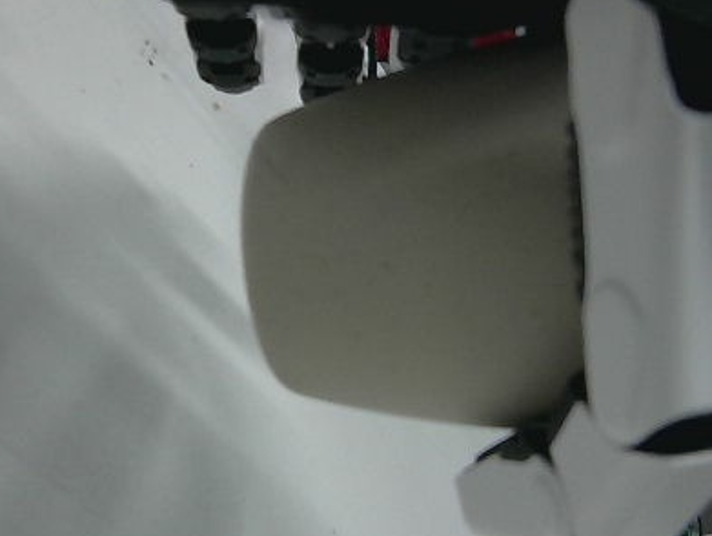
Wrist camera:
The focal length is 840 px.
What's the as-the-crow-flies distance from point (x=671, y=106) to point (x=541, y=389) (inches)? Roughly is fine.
That's roughly 2 inches.
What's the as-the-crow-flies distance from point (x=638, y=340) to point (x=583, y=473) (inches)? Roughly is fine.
That's roughly 1 inch.
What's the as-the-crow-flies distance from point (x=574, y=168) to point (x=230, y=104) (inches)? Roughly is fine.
That's roughly 13 inches.
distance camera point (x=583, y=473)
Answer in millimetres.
Looks like 97 millimetres.
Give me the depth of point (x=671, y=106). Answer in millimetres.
About 75 millimetres from the camera.
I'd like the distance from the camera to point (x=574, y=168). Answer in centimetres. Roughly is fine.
That's 10 centimetres.
